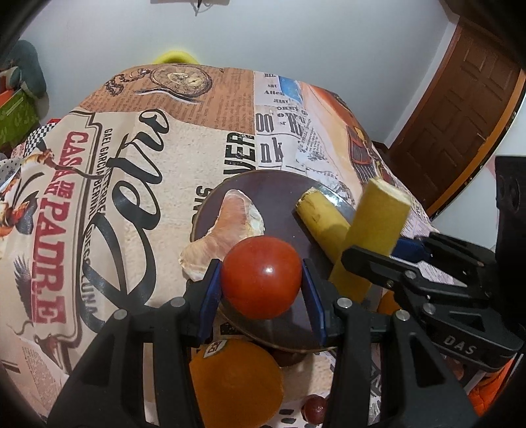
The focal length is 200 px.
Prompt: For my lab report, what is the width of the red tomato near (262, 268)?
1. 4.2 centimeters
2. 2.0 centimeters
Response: 1. 4.2 centimeters

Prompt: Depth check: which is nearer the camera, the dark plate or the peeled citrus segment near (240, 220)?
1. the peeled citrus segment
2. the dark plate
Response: 1. the peeled citrus segment

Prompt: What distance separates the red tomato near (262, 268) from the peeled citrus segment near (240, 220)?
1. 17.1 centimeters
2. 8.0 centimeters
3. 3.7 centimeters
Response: 2. 8.0 centimeters

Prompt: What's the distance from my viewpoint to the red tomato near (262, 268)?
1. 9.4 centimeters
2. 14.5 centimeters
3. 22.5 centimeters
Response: 1. 9.4 centimeters

